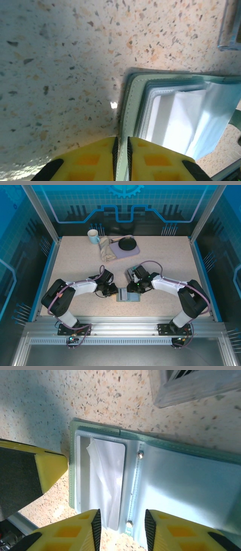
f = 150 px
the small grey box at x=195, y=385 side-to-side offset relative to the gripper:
5 cm to the right
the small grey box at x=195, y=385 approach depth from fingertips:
4 cm
